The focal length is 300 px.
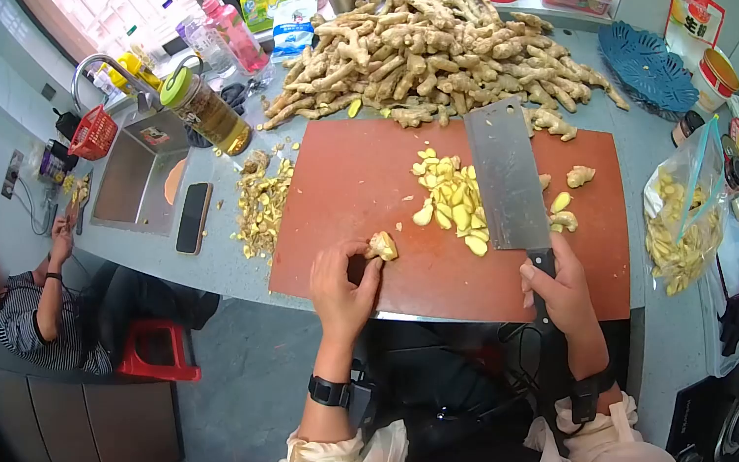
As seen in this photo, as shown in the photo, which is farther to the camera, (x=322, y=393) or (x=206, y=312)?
(x=206, y=312)

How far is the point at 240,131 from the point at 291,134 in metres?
0.120

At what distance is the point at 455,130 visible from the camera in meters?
0.434

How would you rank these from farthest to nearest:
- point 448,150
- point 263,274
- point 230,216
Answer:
point 230,216, point 263,274, point 448,150

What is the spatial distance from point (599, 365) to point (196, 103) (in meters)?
0.708

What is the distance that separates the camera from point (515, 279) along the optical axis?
350mm

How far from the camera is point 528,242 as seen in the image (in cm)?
31.7

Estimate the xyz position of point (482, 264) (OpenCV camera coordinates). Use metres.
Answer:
(0.144, 0.045, 0.369)

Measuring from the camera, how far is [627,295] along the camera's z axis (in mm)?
297

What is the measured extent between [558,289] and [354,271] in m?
0.262

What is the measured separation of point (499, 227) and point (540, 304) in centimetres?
10.8

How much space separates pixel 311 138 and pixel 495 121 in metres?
0.314

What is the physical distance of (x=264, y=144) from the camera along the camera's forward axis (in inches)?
21.63

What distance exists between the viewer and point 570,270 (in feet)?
0.892

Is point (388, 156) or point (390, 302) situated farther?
point (388, 156)

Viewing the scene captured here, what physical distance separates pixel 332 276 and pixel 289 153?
266mm

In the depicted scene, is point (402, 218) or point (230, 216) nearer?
point (402, 218)

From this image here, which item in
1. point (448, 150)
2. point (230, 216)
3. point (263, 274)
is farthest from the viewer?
point (230, 216)

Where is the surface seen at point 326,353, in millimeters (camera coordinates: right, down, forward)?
(-59, 161, 372)

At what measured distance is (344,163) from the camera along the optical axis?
466 mm

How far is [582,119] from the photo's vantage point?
1.269 feet

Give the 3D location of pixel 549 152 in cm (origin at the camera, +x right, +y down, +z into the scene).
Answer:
(26.9, -11.4, 38.2)

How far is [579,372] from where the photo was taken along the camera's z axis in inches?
10.96
